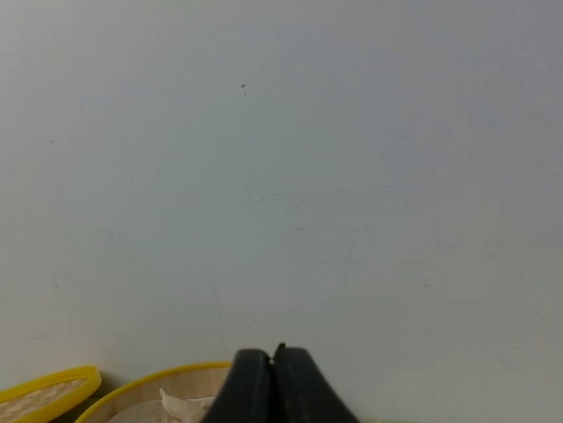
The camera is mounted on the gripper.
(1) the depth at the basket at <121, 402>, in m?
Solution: 0.708 m
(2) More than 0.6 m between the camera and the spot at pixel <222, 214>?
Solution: Yes
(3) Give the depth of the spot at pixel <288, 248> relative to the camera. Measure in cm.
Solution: 70.2 cm
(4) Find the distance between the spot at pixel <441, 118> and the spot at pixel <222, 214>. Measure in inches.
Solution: 10.3 in
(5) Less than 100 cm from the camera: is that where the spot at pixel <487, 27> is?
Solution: Yes
